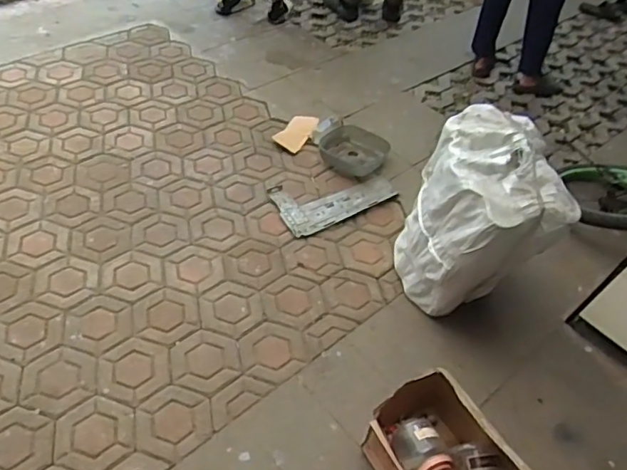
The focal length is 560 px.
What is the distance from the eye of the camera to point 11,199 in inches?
77.95

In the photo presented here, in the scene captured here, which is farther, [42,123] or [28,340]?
[42,123]

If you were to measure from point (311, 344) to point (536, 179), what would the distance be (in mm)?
799

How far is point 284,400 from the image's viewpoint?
5.168 ft

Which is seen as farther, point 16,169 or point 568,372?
point 16,169

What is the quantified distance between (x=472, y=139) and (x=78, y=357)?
1.293 meters

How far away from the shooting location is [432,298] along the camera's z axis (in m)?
1.790

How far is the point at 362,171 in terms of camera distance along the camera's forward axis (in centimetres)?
224.5

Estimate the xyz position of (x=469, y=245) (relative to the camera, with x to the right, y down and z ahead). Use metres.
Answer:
(0.419, 0.028, 1.517)

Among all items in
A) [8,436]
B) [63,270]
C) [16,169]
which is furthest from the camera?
[16,169]

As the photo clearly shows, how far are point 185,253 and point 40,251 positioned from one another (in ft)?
1.558

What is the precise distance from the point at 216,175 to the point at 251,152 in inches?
7.77

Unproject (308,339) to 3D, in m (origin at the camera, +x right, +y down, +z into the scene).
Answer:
(-0.015, 0.323, 1.731)

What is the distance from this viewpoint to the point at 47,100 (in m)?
2.380

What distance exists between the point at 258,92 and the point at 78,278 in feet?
4.206

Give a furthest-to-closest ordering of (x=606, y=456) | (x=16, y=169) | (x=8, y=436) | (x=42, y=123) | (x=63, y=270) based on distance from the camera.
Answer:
1. (x=42, y=123)
2. (x=16, y=169)
3. (x=63, y=270)
4. (x=606, y=456)
5. (x=8, y=436)

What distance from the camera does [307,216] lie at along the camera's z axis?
208.7cm

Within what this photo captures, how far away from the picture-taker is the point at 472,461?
4.483ft

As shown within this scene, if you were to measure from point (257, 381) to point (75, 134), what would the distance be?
1.332 m

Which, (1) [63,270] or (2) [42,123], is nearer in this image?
(1) [63,270]

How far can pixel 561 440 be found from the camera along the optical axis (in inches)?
61.55

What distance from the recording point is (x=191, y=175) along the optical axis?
2.181m

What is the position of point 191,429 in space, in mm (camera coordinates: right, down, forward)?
(-329, 524, 1494)
